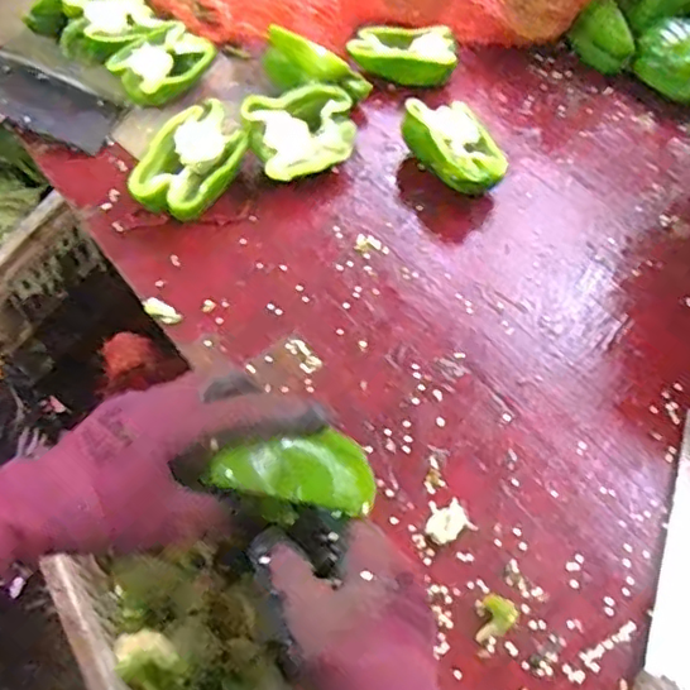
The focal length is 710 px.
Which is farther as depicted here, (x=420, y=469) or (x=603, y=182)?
(x=603, y=182)

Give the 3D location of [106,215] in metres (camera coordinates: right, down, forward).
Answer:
(-0.215, -0.117, 0.636)

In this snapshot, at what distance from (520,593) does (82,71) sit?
2.252 feet

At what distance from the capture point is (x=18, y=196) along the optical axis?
0.91m

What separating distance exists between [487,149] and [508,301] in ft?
0.49

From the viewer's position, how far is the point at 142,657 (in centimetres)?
53.9

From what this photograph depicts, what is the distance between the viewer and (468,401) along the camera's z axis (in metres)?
0.53

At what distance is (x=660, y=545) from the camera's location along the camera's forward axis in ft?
1.55

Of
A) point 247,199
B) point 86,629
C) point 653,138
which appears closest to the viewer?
point 86,629

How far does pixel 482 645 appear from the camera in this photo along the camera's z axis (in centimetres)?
43.7

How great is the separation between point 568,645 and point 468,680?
68mm

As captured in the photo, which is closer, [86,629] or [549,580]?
[549,580]

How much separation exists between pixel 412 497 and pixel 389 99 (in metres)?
0.43

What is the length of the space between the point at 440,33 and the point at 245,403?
0.55 m

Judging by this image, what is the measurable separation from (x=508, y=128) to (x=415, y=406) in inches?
13.21

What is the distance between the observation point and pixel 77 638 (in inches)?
19.80

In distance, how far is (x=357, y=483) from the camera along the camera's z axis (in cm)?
37.8

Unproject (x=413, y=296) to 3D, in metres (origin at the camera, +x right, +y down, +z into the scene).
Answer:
(0.057, -0.040, 0.581)

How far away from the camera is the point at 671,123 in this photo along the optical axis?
0.72 m

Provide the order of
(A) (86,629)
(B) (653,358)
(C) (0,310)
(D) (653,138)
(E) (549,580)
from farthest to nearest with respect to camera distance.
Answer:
1. (C) (0,310)
2. (D) (653,138)
3. (B) (653,358)
4. (A) (86,629)
5. (E) (549,580)

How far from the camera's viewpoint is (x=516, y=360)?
55.1 centimetres

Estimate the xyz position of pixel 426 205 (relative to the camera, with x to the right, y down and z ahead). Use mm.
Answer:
(74, -127, 642)

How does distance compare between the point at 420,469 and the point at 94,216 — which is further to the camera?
the point at 94,216
